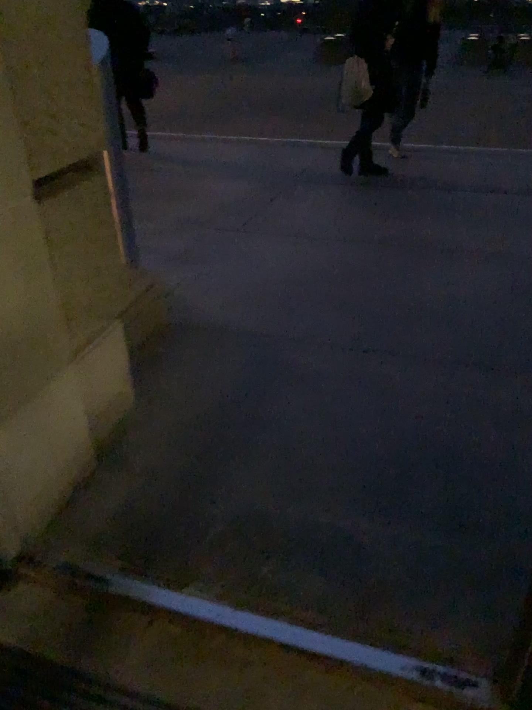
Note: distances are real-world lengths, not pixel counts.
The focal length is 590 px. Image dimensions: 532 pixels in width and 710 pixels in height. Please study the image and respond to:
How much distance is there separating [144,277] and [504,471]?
5.34 ft

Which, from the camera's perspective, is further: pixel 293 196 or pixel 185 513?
pixel 293 196

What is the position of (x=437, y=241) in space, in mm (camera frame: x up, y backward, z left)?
(705, -3926, -1152)

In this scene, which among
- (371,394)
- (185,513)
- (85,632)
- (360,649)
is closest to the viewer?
(360,649)

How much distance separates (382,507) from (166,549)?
0.68 metres

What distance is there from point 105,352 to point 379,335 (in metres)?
1.38

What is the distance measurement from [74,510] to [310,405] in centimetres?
98

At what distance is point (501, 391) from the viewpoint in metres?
2.41

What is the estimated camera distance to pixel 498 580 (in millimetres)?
1614

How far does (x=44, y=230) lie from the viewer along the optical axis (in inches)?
62.2

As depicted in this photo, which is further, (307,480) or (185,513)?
(307,480)

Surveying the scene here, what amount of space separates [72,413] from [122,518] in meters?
0.37

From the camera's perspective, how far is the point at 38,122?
59.6 inches

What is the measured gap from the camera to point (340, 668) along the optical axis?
146 cm

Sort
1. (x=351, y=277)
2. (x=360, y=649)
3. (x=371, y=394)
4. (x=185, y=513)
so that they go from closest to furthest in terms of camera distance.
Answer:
(x=360, y=649), (x=185, y=513), (x=371, y=394), (x=351, y=277)

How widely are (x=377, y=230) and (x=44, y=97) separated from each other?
2.96m

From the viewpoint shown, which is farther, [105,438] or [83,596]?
[105,438]

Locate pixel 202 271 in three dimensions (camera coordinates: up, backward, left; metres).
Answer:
(0.46, -3.60, 0.38)

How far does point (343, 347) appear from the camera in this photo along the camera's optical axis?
277 centimetres

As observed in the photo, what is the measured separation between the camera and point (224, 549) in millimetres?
1739

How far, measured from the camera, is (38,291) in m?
1.59

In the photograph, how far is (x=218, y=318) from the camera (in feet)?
10.0

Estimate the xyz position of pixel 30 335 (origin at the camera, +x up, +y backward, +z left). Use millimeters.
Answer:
(32, -1590, 632)
